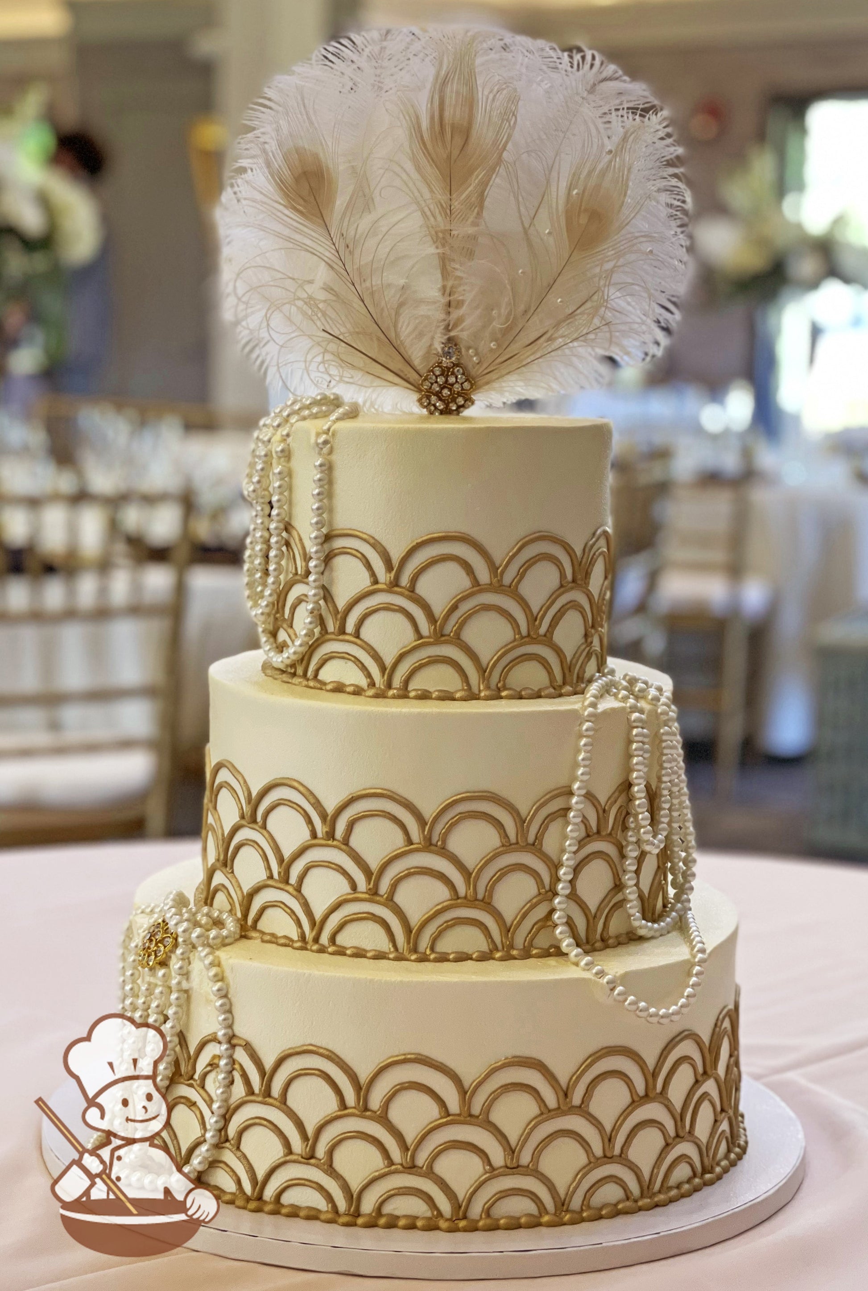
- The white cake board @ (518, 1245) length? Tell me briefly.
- 31 centimetres end to end.
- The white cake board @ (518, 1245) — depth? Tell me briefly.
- Roughly 98 centimetres from the viewpoint.
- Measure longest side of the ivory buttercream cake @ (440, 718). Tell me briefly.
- About 52 centimetres.
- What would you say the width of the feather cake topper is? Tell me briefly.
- Close to 20 centimetres.
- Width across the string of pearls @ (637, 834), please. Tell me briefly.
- Somewhere near 6 centimetres.
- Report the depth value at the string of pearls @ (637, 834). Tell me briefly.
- Approximately 105 centimetres.
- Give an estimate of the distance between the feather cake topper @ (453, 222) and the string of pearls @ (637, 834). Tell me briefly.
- Approximately 28 centimetres.
